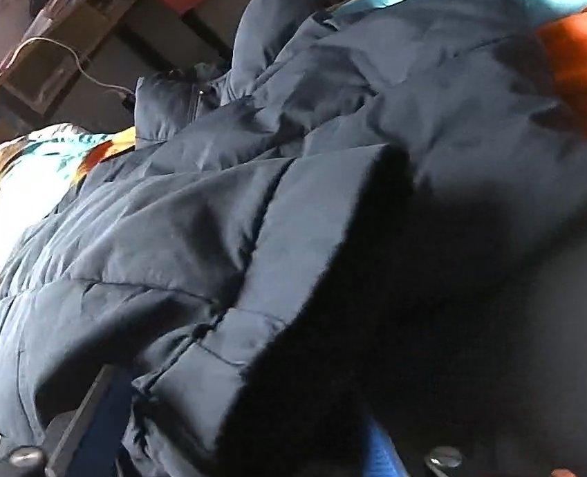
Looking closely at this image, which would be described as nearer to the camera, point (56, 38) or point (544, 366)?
point (544, 366)

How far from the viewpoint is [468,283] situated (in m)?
0.13

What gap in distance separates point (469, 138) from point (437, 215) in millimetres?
33

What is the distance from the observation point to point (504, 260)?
5.03 inches

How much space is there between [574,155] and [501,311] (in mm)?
59

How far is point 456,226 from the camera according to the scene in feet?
0.43

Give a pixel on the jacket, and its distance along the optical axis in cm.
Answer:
(449, 117), 14.7 cm

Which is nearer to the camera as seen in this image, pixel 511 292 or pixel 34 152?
pixel 511 292

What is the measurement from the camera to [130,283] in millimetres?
126

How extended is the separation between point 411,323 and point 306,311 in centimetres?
5.4

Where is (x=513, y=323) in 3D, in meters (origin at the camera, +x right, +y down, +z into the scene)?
(0.071, 0.026, 0.121)

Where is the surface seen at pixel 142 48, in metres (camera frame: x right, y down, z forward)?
(-0.672, -0.895, 1.729)

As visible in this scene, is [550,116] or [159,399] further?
[550,116]

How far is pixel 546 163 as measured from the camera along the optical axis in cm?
12.2

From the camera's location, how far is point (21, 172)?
57.3cm

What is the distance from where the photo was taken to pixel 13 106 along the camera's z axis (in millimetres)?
782

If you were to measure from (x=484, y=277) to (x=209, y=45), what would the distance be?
1.90m

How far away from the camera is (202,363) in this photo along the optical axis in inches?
4.15
